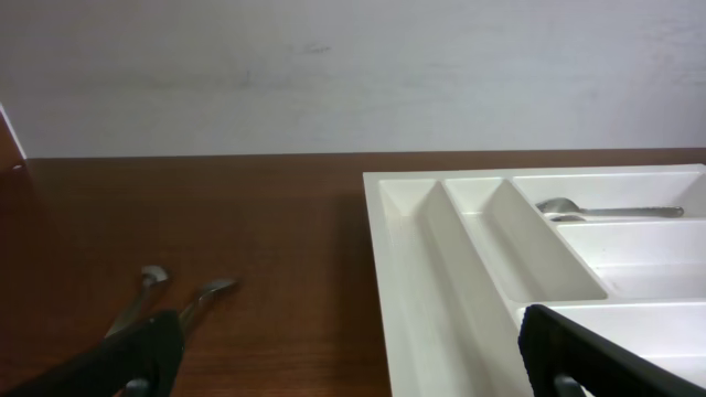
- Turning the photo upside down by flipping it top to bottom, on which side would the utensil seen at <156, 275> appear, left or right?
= left
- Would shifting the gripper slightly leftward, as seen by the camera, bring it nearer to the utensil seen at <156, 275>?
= yes
